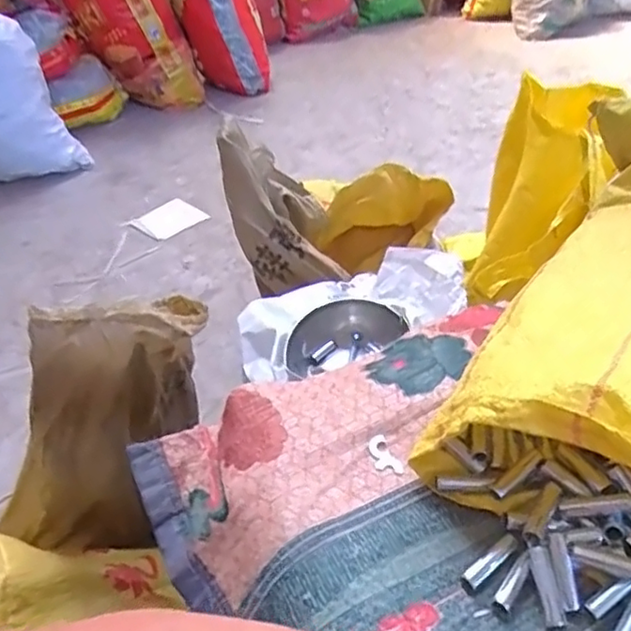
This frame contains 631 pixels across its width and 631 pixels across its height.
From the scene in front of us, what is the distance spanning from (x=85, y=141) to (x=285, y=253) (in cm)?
104.3

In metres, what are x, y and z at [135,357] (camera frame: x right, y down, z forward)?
(-0.180, 0.042, 0.629)

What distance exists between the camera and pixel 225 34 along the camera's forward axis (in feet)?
6.62

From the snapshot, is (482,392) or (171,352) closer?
(482,392)

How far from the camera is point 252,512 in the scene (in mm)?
423

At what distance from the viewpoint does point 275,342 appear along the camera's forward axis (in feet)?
2.54

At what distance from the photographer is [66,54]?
181.6 centimetres

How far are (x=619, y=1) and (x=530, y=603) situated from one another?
2407mm

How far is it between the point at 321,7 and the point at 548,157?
164.2 cm

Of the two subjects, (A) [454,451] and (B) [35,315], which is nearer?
(A) [454,451]

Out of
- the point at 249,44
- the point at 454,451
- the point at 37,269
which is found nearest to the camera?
the point at 454,451

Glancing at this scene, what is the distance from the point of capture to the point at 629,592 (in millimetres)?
357

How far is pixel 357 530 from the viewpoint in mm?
401

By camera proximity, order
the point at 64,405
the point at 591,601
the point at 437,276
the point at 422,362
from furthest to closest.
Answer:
1. the point at 437,276
2. the point at 64,405
3. the point at 422,362
4. the point at 591,601

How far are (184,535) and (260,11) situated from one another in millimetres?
2118

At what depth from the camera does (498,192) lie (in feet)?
3.76

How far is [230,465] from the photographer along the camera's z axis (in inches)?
17.99

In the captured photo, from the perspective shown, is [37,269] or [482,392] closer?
[482,392]

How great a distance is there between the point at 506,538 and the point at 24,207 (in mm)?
1503

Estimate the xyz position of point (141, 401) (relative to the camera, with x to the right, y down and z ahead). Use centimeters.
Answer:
(-18.4, 9.1, 66.2)

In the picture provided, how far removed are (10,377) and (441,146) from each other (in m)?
1.23

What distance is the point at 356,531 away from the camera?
15.78 inches

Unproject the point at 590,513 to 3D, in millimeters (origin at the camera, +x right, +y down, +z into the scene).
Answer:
(168, 121, 383)
